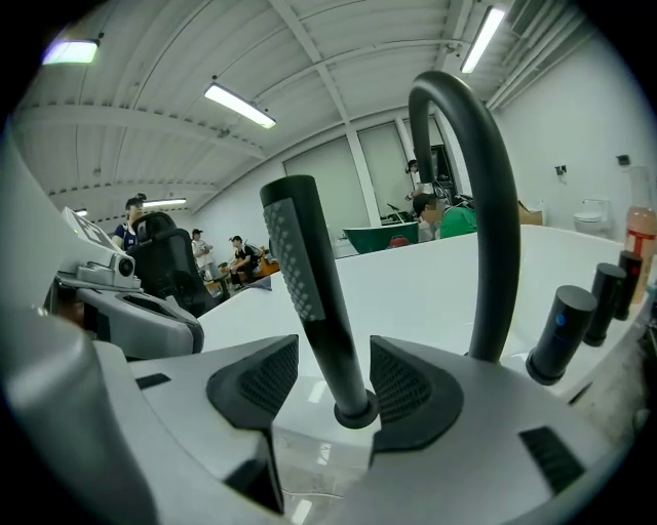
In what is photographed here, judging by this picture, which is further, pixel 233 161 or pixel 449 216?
pixel 233 161

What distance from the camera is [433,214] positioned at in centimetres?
111.0

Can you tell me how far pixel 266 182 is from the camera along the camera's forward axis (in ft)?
11.51

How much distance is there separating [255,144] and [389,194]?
3.07 meters

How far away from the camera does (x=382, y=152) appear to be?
8.891ft

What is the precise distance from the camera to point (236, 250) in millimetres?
3223

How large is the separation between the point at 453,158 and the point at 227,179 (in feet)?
17.72

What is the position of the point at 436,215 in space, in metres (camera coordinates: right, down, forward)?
(0.861, -0.371, 1.100)

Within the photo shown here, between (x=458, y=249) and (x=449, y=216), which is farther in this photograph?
(x=449, y=216)

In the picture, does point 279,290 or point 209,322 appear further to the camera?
point 279,290

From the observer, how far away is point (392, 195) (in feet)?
9.63

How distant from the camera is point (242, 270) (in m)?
3.24

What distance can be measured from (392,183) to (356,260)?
9.318ft

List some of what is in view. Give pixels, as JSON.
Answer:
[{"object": "curved tap", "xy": [484, 205]}]

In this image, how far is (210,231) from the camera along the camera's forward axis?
4456 mm

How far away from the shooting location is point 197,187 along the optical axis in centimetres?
316.2

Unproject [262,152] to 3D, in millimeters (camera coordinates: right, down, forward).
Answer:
(-1582, -2498, 2949)

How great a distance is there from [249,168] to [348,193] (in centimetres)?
252.7
